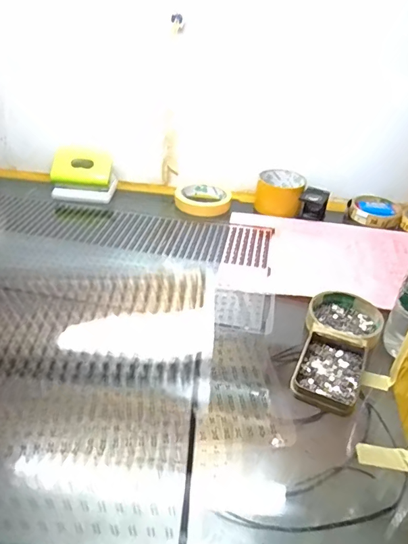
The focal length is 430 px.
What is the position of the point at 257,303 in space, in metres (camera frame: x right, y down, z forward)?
(0.063, 0.037, 0.509)

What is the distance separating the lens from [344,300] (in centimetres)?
51.1

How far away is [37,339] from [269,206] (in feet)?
1.33

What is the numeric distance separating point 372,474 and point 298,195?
1.343ft

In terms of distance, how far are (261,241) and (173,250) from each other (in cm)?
12.8

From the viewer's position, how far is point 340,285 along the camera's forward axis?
553 millimetres

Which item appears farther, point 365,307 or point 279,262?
point 279,262

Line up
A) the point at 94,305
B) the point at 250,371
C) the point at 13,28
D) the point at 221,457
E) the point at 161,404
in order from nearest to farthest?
the point at 221,457 → the point at 161,404 → the point at 250,371 → the point at 94,305 → the point at 13,28

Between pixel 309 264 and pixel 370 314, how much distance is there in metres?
0.12

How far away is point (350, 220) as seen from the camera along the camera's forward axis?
713 millimetres

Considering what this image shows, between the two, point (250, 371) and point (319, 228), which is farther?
point (319, 228)

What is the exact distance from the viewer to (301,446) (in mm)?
537

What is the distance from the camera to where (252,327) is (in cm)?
47.5

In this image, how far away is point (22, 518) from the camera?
368 millimetres

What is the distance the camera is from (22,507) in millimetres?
373

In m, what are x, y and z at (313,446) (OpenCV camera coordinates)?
(0.137, 0.218, 0.539)

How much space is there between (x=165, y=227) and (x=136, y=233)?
4.6cm

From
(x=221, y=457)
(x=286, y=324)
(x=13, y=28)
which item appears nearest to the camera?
(x=221, y=457)

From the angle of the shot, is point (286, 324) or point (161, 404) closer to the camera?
point (161, 404)

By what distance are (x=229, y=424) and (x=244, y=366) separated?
71mm

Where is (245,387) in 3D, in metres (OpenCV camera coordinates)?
(0.039, 0.109, 0.410)

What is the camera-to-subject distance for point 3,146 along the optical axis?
716 mm

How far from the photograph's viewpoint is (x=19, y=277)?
55.8cm
